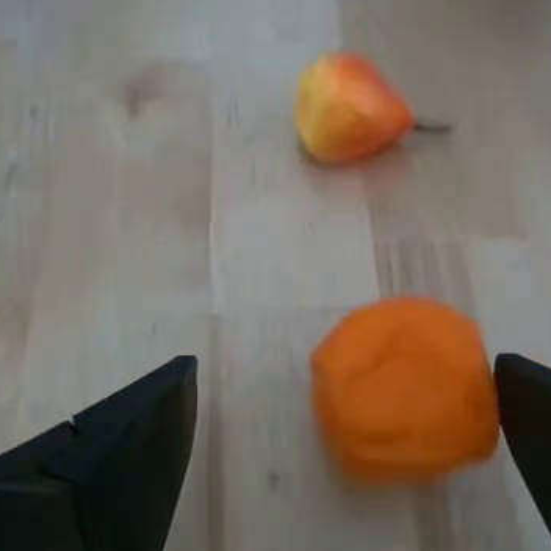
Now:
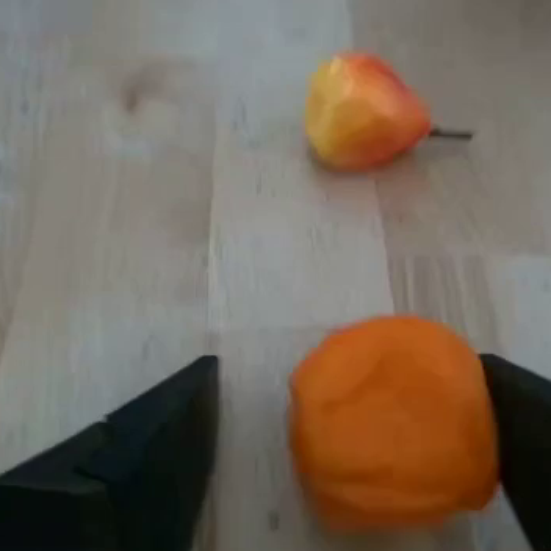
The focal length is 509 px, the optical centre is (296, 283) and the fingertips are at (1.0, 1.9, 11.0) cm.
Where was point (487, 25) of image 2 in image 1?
[468, 21]
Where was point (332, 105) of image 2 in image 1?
[318, 105]
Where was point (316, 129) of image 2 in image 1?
[305, 126]
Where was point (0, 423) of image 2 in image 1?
[28, 406]
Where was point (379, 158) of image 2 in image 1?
[364, 153]
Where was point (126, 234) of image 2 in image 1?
[134, 227]
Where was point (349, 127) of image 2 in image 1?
[334, 125]
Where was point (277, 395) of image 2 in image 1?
[276, 371]
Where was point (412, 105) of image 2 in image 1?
[392, 104]
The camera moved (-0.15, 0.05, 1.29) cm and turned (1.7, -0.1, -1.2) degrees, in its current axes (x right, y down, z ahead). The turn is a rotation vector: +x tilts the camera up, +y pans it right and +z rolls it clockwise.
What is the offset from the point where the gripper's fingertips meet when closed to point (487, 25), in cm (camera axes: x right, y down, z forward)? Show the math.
Match in image 1: (468, 21)
Lens distortion: small
Corrected for the turn = (468, 21) rotated by (-1.7, 0.1, 1.2) degrees = (472, 43)
Disparity in y = 43 - 25 = 18 px
Pixels from centre = 43 - 283 = -240 px
Depth = (focal length * move down - pixels from centre * move ahead) / disparity = (509 * 0.05 - (-240) * 1.29) / 18 = (25.45 - (-309.6)) / 18 = 335.05 / 18 = 18.6 cm
Right of the camera = (x - centre x) * depth / focal length = (487 - 296) * 18.6 / 509 = 7.0 cm
Down from the camera = (y - centre y) * depth / focal length = (25 - 283) * 18.6 / 509 = -9.4 cm
Offset = (right, down, depth) - fingertips = (7.0, -9.4, 18.6) - (1.0, 1.9, 11.0) = (6.0, -11.3, 7.6) cm
Would closing now pinch that exact spot? no
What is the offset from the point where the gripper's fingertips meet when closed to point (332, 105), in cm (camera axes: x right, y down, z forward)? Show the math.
Match in image 1: (318, 105)
Lens distortion: small
Corrected for the turn = (318, 105) rotated by (-1.7, 0.1, 1.2) degrees = (322, 122)
Disparity in y = 122 - 105 = 17 px
Pixels from centre = 122 - 283 = -161 px
Depth = (focal length * move down - pixels from centre * move ahead) / disparity = (509 * 0.05 - (-161) * 1.29) / 17 = (25.45 - (-207.69)) / 17 = 233.14 / 17 = 13.7 cm
Right of the camera = (x - centre x) * depth / focal length = (332 - 296) * 13.7 / 509 = 1.0 cm
Down from the camera = (y - centre y) * depth / focal length = (105 - 283) * 13.7 / 509 = -4.8 cm
Offset = (right, down, depth) - fingertips = (1.0, -4.8, 13.7) - (1.0, 1.9, 11.0) = (0.0, -6.7, 2.7) cm
Would closing now pinch that exact spot? no
